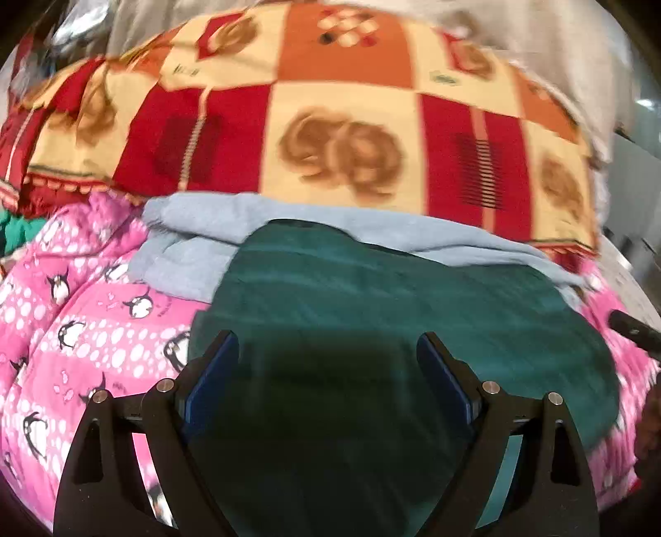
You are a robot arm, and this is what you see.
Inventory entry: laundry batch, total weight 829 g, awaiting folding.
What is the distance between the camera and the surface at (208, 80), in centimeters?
35.3
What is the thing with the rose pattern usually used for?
Keeping warm
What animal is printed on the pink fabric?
Penguin
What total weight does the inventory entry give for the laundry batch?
The entry gives a total weight of 829 g.
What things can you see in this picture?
Patterned blanket, folded fabrics, gripper jaws
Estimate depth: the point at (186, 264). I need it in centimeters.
28.0
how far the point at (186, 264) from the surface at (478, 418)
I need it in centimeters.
31.7
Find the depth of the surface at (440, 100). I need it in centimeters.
37.2
